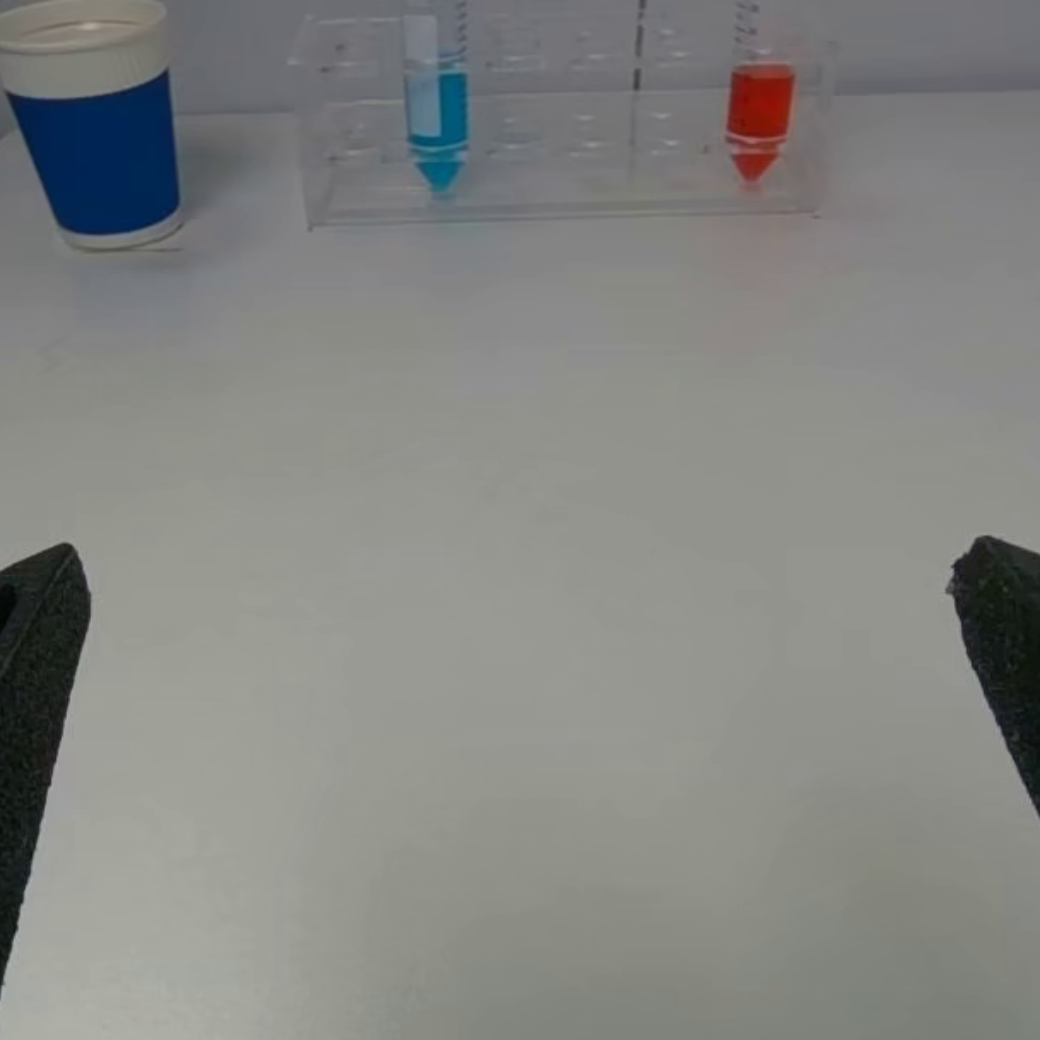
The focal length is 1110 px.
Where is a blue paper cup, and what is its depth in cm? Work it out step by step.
Pixel: (112, 165)
Endpoints: (21, 129), (171, 118)
Size in pixels = sqrt((171 - 21)**2 + (129 - 118)**2) = 150 px
Real size ~ 6.5 cm
Depth = focal length * real size / size in pixels = 1110 * 6.5 / 150 = 48.1 cm
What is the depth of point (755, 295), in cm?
45.3
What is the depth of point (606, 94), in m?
0.616
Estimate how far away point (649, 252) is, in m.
0.488
